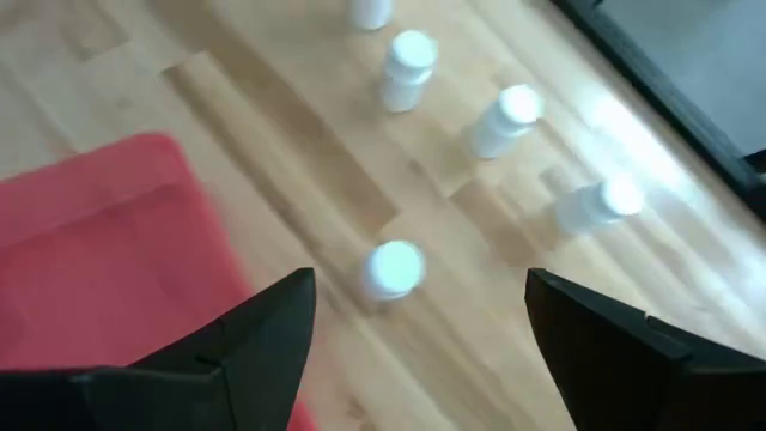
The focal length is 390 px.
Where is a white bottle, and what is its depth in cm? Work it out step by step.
Position in the image: (511, 114)
Opposite edges: (477, 156), (533, 90)
Span in the image = sqrt((533 - 477)**2 + (156 - 90)**2) = 87 px
Physical span ~ 7.7 cm
Distance from the camera = focal length * physical span / span in the image = 390 * 7.7 / 87 = 34.5 cm
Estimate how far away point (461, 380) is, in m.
0.323
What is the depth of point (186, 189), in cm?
31.6
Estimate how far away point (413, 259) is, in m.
0.270
